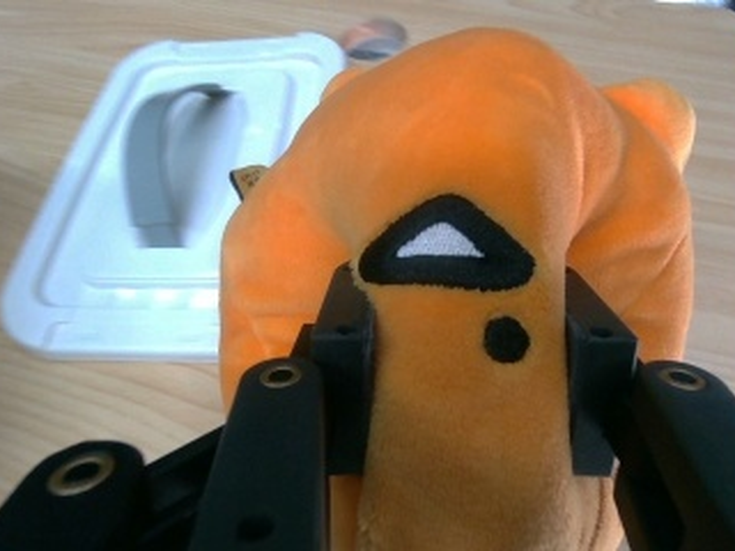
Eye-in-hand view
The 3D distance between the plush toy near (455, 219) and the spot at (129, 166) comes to 23.7 centimetres.
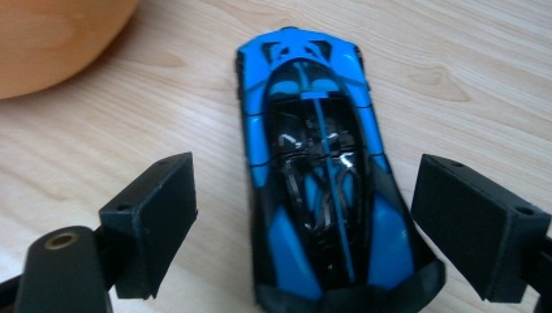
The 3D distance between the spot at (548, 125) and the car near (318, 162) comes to 15.2 centimetres.
